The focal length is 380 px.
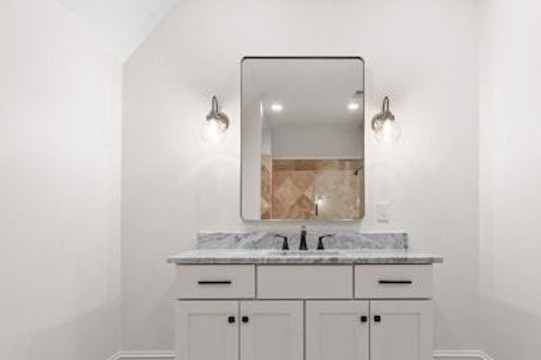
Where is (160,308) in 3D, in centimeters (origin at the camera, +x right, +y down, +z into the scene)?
(-66, 78, 234)

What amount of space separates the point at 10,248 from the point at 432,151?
2.17 metres

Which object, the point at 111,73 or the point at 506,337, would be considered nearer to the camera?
the point at 506,337

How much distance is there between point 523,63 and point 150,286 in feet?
7.87

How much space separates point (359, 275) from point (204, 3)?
6.19ft

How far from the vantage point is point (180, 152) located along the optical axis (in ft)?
7.98

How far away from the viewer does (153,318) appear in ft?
7.68

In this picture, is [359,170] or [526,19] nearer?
[526,19]

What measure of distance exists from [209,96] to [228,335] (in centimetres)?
144

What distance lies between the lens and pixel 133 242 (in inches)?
94.4

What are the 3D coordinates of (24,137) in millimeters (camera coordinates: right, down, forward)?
(-976, -163, 1664)

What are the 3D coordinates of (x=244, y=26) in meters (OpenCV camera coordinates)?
(-0.15, -0.94, 2.48)

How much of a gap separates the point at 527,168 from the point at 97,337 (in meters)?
2.42

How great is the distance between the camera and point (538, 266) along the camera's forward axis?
1.66m

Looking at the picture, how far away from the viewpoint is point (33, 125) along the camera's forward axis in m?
1.73

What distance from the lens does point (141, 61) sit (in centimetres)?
250

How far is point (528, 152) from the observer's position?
1787mm

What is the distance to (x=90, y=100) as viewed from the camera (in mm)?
2153

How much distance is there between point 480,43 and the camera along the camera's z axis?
2.31m

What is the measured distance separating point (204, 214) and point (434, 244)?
4.69 feet
